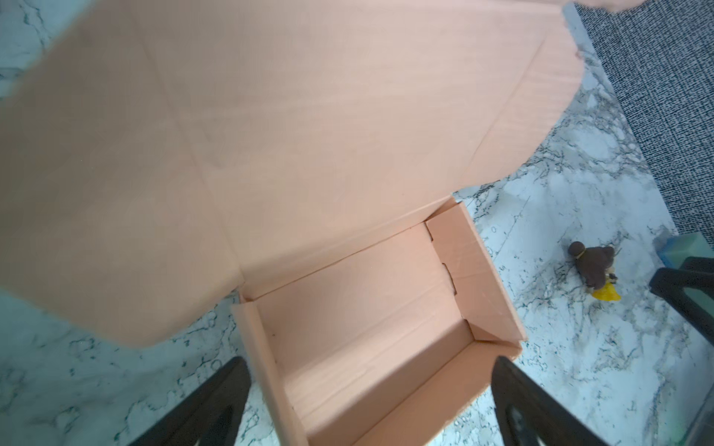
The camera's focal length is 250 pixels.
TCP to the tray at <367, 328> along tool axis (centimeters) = 6.0
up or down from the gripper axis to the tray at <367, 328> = down
